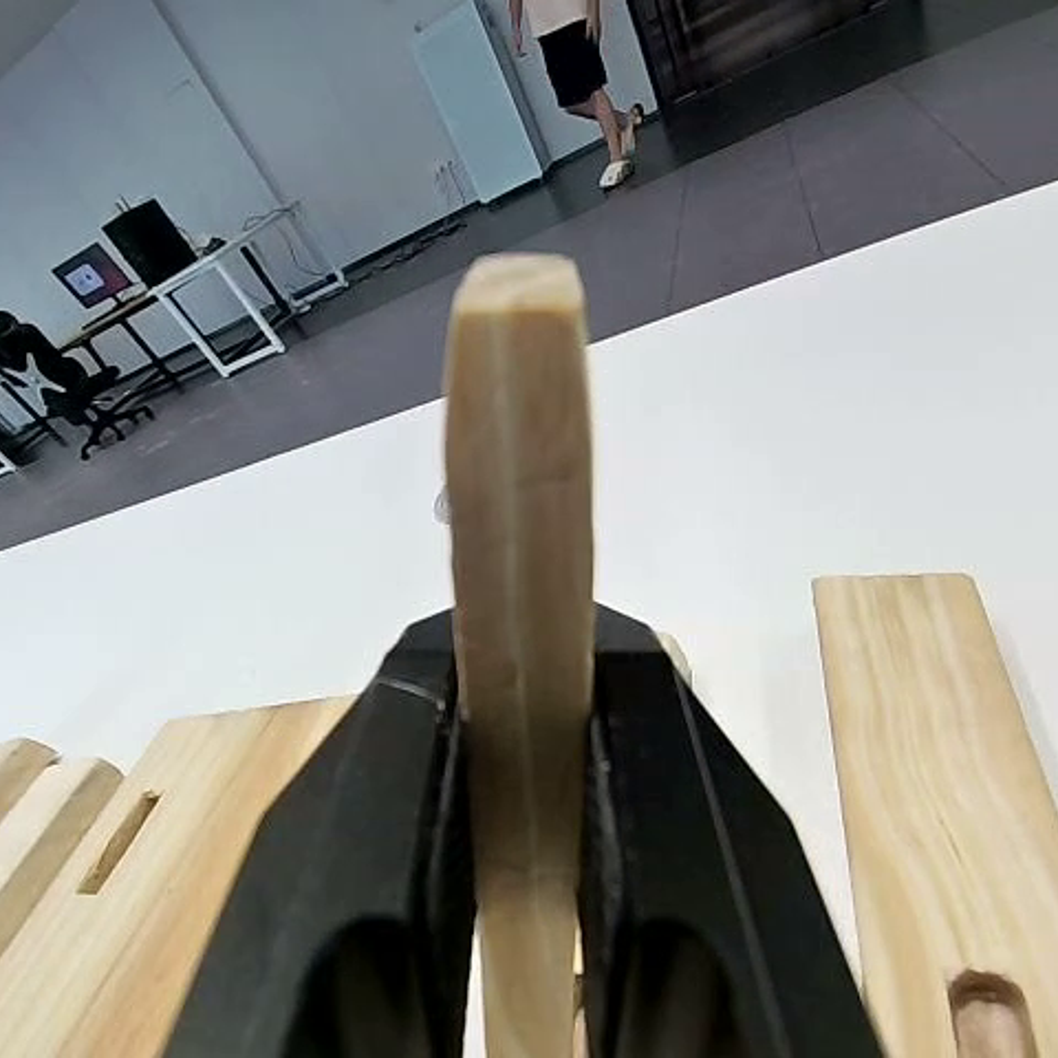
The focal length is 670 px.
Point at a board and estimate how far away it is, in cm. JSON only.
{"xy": [975, 926], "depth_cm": 11.5}
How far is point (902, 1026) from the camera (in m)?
0.109
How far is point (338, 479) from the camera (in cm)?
44.5
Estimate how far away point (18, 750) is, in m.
0.324
